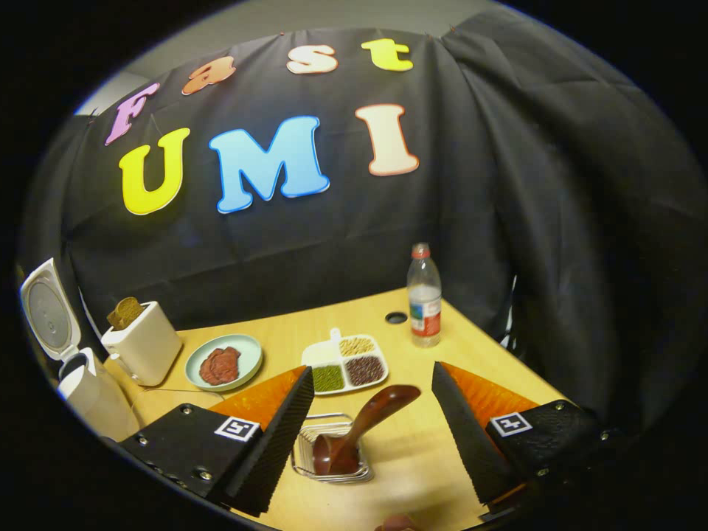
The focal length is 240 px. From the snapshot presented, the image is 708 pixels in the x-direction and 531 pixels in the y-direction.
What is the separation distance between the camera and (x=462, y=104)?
57.0 centimetres

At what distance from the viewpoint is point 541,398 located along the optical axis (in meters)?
0.216

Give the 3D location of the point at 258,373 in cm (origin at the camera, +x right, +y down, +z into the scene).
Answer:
(-20.3, 25.3, 42.1)

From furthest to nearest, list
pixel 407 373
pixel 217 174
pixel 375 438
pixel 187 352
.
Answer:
pixel 217 174 > pixel 187 352 > pixel 407 373 > pixel 375 438

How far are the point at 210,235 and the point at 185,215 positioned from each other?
12.9 cm

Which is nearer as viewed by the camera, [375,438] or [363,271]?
[375,438]

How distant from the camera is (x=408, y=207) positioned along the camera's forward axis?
2.407 feet

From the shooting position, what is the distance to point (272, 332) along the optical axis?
57.3 cm

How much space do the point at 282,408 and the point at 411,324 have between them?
0.371 metres

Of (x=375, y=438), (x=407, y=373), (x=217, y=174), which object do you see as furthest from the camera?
(x=217, y=174)

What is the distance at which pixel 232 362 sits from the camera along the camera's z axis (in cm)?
44.0

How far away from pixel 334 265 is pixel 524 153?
2.355 feet

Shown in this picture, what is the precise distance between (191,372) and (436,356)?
0.544 meters

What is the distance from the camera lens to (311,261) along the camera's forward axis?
0.743m

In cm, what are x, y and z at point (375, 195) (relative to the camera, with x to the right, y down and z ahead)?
(6.3, -24.9, 71.2)

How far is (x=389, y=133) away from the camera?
0.656 m

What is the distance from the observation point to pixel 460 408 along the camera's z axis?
3.23 inches

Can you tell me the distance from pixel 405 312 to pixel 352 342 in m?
0.168

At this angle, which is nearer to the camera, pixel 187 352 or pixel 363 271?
pixel 187 352

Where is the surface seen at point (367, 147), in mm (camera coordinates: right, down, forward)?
(37, -421, 667)

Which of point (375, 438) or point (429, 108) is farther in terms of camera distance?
point (429, 108)

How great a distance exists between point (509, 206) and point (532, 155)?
0.657ft

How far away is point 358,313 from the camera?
60.7 cm
